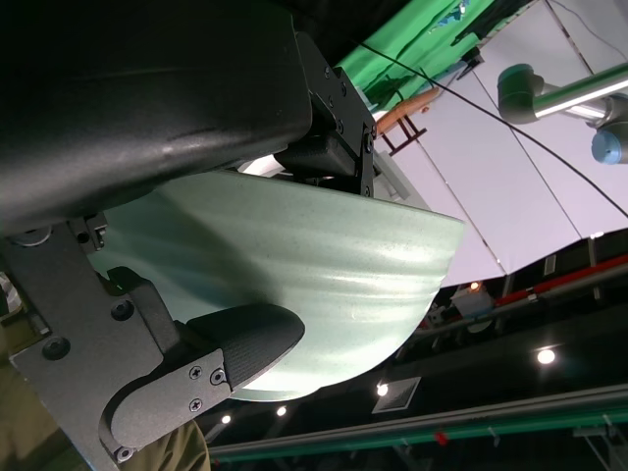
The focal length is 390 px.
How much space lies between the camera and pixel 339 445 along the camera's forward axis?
3803 mm

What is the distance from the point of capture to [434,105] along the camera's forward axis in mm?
1800

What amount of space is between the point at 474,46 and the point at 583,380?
269.7 centimetres

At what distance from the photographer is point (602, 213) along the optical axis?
160.9 cm

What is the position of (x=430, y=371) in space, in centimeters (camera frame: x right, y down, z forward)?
(114.1, 140.5, 398.7)

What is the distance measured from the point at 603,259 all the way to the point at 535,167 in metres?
2.722

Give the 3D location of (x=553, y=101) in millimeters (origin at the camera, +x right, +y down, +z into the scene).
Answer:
(730, -423, 1188)

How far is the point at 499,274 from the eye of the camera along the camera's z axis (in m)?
1.985

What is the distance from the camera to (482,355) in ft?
11.927

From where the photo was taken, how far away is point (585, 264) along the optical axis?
380.5cm

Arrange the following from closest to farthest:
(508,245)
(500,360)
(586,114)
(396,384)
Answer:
(586,114)
(508,245)
(500,360)
(396,384)

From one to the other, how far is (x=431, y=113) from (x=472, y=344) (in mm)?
2846

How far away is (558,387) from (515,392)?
362 millimetres

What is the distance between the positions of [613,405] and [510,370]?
105.4 centimetres

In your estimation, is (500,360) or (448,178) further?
(500,360)

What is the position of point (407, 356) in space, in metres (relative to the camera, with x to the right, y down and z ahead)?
(1.080, 1.492, 4.763)

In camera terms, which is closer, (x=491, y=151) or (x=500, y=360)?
(x=491, y=151)

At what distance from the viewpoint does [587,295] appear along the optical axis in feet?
11.525

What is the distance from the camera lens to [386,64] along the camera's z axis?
2.841 ft

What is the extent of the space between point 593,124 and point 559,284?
2792mm

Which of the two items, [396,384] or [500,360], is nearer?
[500,360]

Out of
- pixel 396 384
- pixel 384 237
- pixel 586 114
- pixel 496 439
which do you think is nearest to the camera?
pixel 384 237

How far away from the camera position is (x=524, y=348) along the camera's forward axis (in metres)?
3.342
